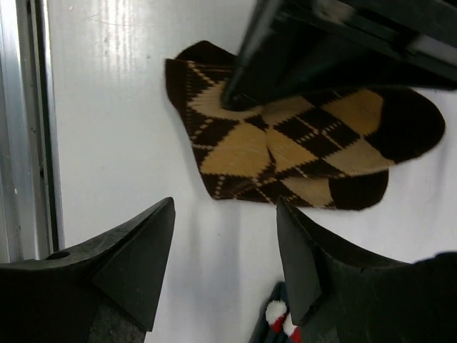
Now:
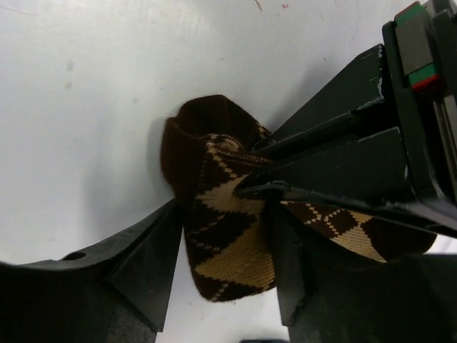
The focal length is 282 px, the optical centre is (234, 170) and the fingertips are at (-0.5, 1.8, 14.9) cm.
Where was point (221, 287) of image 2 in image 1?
[219, 180]
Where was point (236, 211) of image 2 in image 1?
[224, 118]
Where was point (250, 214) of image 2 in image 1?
[235, 120]
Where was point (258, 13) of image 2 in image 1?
out of view
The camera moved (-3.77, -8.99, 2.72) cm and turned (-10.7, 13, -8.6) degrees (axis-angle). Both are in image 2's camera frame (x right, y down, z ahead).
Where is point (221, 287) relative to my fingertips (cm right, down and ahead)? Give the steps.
In image 1: (219, 180)
Lens distortion: small
Corrected for the turn = (219, 180) rotated by (10.7, -13, 8.6) degrees = (155, 119)
Disparity in y = 119 - 287 = -168 px
Pixels from centre = 119 - 170 = -51 px
Depth = (focal length · move down - pixels from centre · move ahead) / disparity = (282 · (-8.99) - (-51) · 2.72) / (-168) = (-2535.18 - (-138.72)) / (-168) = -2396.46 / (-168) = 14.3 cm
Right of the camera = (x - centre x) · depth / focal length = (221 - 234) · 14.3 / 282 = -0.7 cm
Down from the camera = (y - centre y) · depth / focal length = (287 - 170) · 14.3 / 282 = 5.9 cm
From the fingertips = (right, down, depth) - fingertips = (-0.7, 5.9, 14.3) - (-0.5, 1.8, 14.9) = (-0.2, 4.1, -0.6) cm
Between the fingers? no
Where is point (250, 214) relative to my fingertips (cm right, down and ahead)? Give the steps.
In image 1: (235, 120)
Lens distortion: small
Corrected for the turn = (235, 120) rotated by (10.7, -13, 8.6) degrees = (181, 57)
Disparity in y = 57 - 214 = -157 px
Pixels from centre = 57 - 170 = -113 px
Depth = (focal length · move down - pixels from centre · move ahead) / disparity = (282 · (-8.99) - (-113) · 2.72) / (-157) = (-2535.18 - (-307.36)) / (-157) = -2227.82 / (-157) = 14.2 cm
Right of the camera = (x - centre x) · depth / focal length = (250 - 234) · 14.2 / 282 = 0.8 cm
Down from the camera = (y - centre y) · depth / focal length = (214 - 170) · 14.2 / 282 = 2.2 cm
From the fingertips = (right, down, depth) - fingertips = (0.8, 2.2, 14.2) - (-0.5, 1.8, 14.9) = (1.3, 0.4, -0.7) cm
Between the fingers? yes
